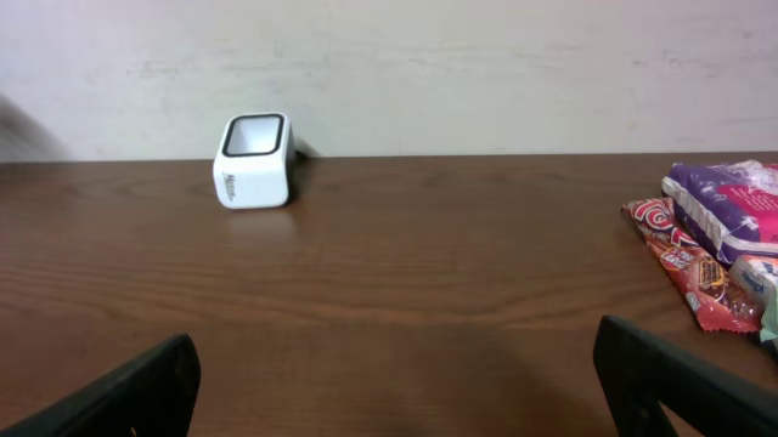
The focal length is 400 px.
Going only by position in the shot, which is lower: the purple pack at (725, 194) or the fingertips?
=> The fingertips are lower in the shot.
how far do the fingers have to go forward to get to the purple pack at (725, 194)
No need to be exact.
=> Around 10 inches to go.
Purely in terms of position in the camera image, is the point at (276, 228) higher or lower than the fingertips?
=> In the camera image, the point at (276, 228) appears higher than the fingertips.
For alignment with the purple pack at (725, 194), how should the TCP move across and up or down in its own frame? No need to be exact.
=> The gripper should go 12 inches to the right and 2 inches down.
